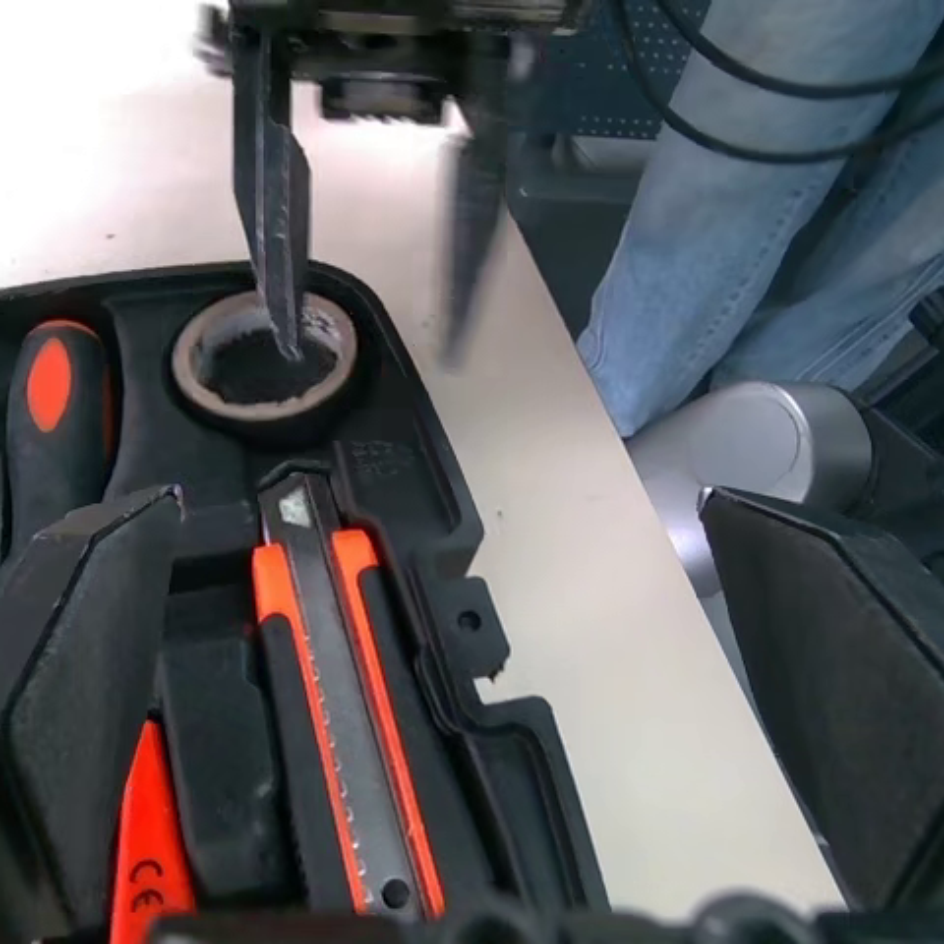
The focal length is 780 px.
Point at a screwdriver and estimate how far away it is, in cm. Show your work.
Position in the image: (59, 413)
Opposite edges: (6, 440), (113, 440)
Apparent size = 113 - 6 = 107 px
Actual size ~ 2.5 cm
Depth = focal length * actual size / apparent size = 780 * 2.5 / 107 = 18.2 cm
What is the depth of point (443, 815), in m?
0.15
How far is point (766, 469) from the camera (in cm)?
35.8
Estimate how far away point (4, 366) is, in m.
0.22
